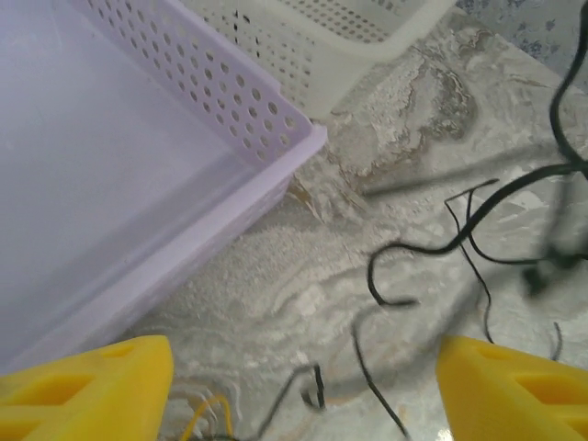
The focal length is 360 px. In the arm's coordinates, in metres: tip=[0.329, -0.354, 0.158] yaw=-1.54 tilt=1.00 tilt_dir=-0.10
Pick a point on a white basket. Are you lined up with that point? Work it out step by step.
White basket: pixel (317, 45)
Spot straight below the gripper: (255, 401)
Offset right in the picture ≈ 0.015 m
Offset up in the picture ≈ 0.186 m
Picture right, in the arm's axes = (cos(yaw), sin(yaw)) = (cos(-1.54), sin(-1.54)) = (0.031, -1.000)
Picture up, in the arm's axes = (-sin(yaw), cos(yaw)) = (1.000, 0.031)
Move = offset right × picture right + offset up × picture up = 0.015 × (0.031, -1.000) + 0.186 × (1.000, 0.031) = (0.186, -0.009) m
Target = tip + move = (0.329, -0.354) + (0.186, -0.009) = (0.515, -0.363) m
Distance to move = √(0.186² + (-0.009)²) = 0.186 m
Lined up (within 0.02 m)? 0.186 ≥ 0.02, so no
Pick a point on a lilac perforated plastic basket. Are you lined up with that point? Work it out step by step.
Lilac perforated plastic basket: pixel (150, 142)
Spot straight below the gripper: (255, 401)
Offset right in the picture ≈ -0.093 m
Offset up in the picture ≈ 0.173 m
Picture right, in the arm's axes = (cos(yaw), sin(yaw)) = (cos(-1.54), sin(-1.54)) = (0.031, -1.000)
Picture up, in the arm's axes = (-sin(yaw), cos(yaw)) = (1.000, 0.031)
Move = offset right × picture right + offset up × picture up = -0.093 × (0.031, -1.000) + 0.173 × (1.000, 0.031) = (0.170, 0.098) m
Target = tip + move = (0.329, -0.354) + (0.170, 0.098) = (0.499, -0.256) m
Distance to move = √(0.170² + 0.098²) = 0.196 m
Lined up (within 0.02 m)? 0.196 ≥ 0.02, so no
